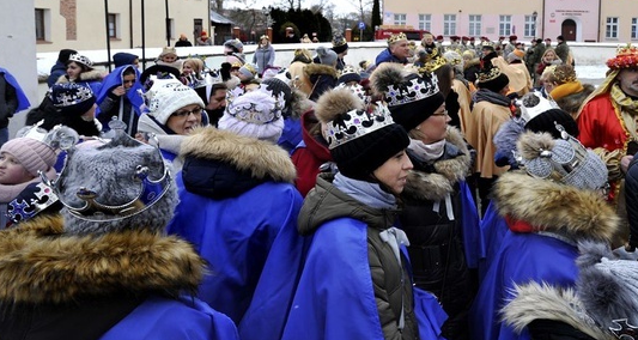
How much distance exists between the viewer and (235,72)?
40.8 ft

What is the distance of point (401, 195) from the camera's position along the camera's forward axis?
4.18m

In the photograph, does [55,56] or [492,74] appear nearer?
[492,74]

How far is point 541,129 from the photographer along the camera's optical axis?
4.85 meters

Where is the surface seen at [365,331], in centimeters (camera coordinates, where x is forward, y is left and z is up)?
(303, -16, -56)

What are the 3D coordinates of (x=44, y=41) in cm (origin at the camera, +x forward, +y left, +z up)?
(3474, 1082, 508)

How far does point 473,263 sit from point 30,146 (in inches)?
91.9

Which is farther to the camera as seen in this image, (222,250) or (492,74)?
(492,74)

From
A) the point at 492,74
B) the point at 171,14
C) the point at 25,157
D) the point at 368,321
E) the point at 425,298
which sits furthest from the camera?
the point at 171,14

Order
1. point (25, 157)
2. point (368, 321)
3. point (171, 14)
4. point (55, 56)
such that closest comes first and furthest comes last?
point (368, 321) → point (25, 157) → point (55, 56) → point (171, 14)

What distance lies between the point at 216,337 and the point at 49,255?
52 cm

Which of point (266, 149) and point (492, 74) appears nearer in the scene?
point (266, 149)

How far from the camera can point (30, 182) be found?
416 centimetres

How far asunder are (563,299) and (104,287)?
151 cm

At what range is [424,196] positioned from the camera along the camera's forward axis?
4145 millimetres

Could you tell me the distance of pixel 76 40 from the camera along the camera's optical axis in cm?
3648

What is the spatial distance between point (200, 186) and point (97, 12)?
35563 millimetres

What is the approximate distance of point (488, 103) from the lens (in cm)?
899

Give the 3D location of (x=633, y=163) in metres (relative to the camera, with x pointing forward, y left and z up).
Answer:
(4.51, -1.64, 0.03)

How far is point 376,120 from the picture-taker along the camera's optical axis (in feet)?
11.3

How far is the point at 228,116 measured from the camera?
196 inches

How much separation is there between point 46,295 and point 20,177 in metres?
2.08

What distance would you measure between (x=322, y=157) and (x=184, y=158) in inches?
41.8
